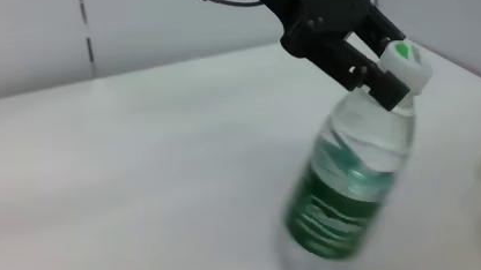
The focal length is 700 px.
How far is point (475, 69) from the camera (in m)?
0.828
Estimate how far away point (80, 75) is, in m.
0.896
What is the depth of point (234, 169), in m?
0.653
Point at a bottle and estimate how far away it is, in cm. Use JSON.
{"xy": [364, 141], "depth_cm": 44.2}
